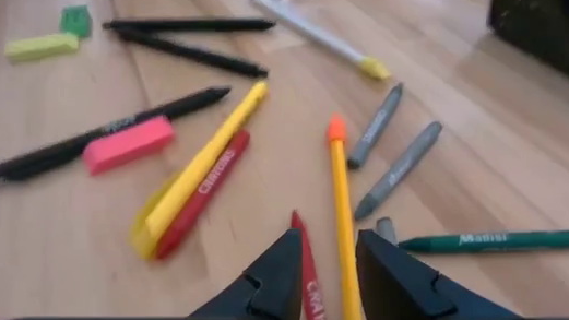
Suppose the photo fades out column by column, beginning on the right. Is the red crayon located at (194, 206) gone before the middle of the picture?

no

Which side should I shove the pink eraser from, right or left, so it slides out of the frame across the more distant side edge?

left

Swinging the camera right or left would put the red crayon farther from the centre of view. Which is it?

right

